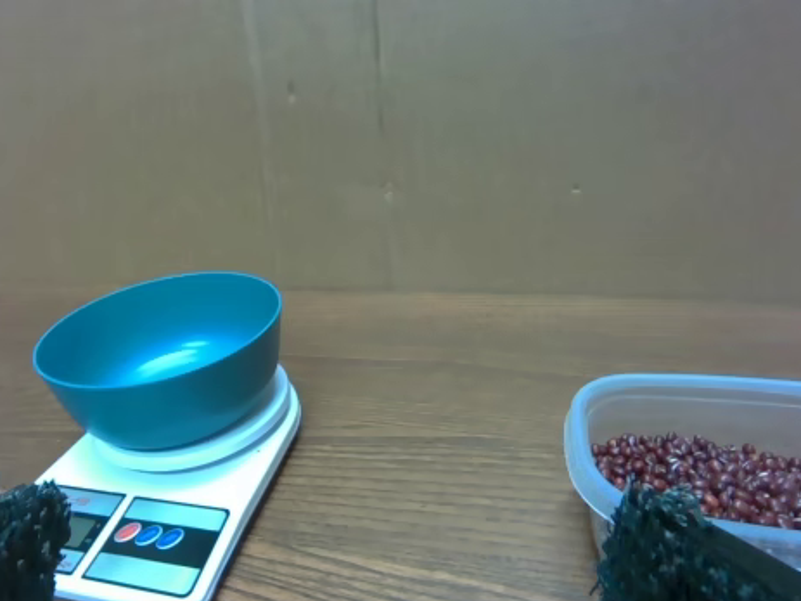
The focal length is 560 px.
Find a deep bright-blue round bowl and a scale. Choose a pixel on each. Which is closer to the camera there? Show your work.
Deep bright-blue round bowl: pixel (158, 361), depth ≈ 45.4 cm
Scale: pixel (165, 504), depth ≈ 34.0 cm
Depths: 34.0 < 45.4
Closer to the camera: scale
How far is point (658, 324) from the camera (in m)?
0.519
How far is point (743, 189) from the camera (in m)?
0.508
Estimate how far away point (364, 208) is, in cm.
62.6
